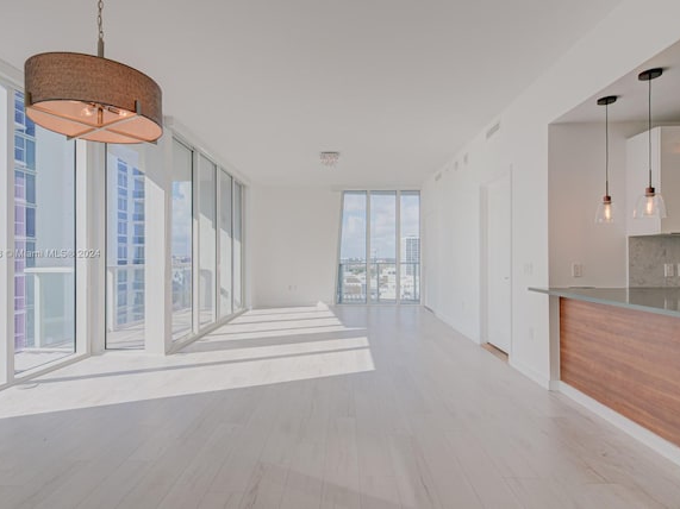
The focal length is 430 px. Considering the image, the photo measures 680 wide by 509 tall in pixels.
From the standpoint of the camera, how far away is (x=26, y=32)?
308cm

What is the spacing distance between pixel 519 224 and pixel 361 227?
5.81 m

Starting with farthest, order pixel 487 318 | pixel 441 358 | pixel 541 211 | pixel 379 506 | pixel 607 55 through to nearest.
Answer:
pixel 487 318
pixel 441 358
pixel 541 211
pixel 607 55
pixel 379 506

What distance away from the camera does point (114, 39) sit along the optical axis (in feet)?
10.5

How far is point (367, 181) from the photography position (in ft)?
31.1

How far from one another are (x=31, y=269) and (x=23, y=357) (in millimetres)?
873

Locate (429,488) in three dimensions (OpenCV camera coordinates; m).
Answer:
(0.46, 1.21, 2.23)

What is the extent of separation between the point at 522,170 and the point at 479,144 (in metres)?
1.53

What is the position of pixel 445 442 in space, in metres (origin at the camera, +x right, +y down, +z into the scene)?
(0.68, 1.21, 2.77)

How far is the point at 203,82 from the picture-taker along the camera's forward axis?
4.05 meters

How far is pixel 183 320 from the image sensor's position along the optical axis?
5834 mm

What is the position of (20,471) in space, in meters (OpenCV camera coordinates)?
(-1.79, 1.22, 2.35)

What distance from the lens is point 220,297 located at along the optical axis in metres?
7.50

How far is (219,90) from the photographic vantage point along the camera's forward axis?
14.0 ft

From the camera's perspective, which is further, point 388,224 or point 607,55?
point 388,224

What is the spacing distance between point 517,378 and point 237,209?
6461 millimetres

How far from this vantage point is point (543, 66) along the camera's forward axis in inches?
149

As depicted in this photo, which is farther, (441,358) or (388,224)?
(388,224)

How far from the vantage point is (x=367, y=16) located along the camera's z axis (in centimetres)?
295

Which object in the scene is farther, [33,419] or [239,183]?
[239,183]

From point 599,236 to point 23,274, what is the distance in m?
5.37

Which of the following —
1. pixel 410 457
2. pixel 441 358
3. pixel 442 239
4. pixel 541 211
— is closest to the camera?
pixel 410 457

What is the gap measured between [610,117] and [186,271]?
16.8 ft
